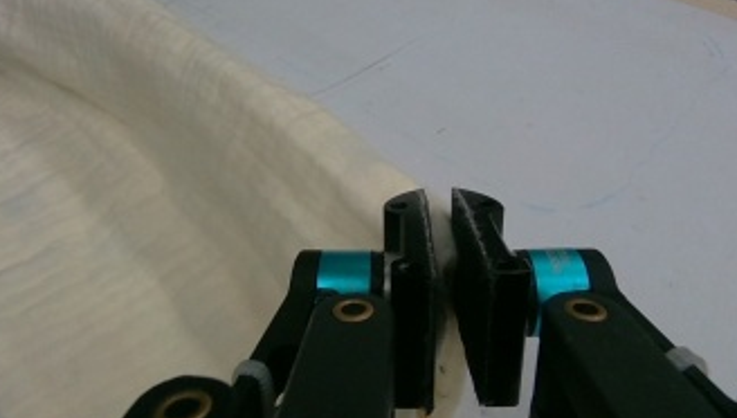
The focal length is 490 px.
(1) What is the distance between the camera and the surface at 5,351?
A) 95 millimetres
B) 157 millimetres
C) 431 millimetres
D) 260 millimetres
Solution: B
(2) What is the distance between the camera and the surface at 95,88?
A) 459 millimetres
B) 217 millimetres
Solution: B
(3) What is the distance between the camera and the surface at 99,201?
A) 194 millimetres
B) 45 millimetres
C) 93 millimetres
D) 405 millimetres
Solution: A
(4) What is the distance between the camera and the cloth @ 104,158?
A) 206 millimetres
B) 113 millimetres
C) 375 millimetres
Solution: A
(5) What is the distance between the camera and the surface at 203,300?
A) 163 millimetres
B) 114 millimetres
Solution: A
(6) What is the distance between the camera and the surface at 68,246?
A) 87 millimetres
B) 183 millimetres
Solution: B
